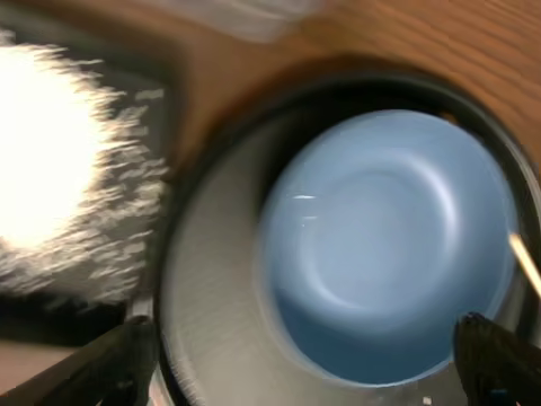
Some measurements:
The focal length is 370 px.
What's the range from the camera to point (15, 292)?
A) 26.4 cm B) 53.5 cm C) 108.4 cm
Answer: A)
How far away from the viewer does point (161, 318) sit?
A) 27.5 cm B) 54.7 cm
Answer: A)
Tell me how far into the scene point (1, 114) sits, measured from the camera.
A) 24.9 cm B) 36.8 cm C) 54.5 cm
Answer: A)
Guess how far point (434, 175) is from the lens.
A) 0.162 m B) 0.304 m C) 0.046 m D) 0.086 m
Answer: B)
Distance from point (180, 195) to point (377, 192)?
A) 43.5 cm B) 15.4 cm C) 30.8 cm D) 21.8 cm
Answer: B)
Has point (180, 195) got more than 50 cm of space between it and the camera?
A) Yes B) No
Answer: B)
